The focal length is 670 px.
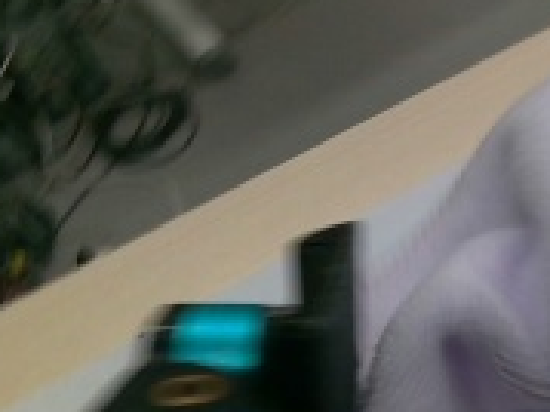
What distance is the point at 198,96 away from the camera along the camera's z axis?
1.54 metres

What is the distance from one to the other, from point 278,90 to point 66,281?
3.739 ft

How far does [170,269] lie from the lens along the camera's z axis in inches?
14.04

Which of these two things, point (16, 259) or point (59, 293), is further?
point (16, 259)

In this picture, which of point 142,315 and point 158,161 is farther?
point 158,161

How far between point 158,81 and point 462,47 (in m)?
0.69

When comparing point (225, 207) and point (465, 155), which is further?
point (225, 207)

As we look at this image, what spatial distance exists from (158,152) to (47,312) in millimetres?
1111

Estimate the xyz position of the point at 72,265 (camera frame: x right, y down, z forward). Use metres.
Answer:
(-0.365, 0.114, 1.330)

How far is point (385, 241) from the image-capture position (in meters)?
0.31

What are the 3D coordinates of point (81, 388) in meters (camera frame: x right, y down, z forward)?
(-0.084, 0.082, 0.315)

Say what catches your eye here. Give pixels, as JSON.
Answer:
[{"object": "cloth", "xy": [480, 327]}]

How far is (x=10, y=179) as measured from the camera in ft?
5.07

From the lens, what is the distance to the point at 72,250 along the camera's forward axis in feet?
4.45

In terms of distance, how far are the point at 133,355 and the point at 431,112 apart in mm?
206

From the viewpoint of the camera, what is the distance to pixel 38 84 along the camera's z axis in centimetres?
155.9

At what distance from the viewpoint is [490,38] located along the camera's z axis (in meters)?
1.39

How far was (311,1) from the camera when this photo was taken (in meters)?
1.66
